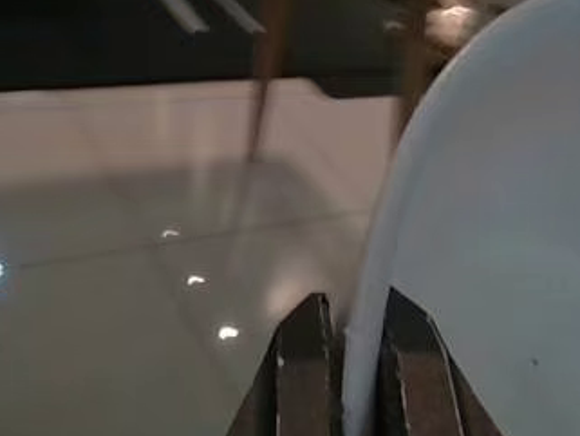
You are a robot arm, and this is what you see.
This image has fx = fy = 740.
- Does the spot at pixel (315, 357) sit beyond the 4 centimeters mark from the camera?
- yes
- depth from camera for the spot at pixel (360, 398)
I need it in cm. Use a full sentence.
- Along the camera's viewing axis, the spot at pixel (360, 398) is 8.0 centimeters out.
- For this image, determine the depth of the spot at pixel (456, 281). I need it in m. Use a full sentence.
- Seen from the camera, the spot at pixel (456, 281) lies at a depth of 0.122 meters.
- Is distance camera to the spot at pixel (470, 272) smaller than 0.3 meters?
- yes
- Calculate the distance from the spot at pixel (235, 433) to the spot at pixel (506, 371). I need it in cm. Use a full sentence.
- The spot at pixel (235, 433) and the spot at pixel (506, 371) are 6.7 centimeters apart.
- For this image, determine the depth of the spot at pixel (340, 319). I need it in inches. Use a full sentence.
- Seen from the camera, the spot at pixel (340, 319) lies at a depth of 3.7 inches.
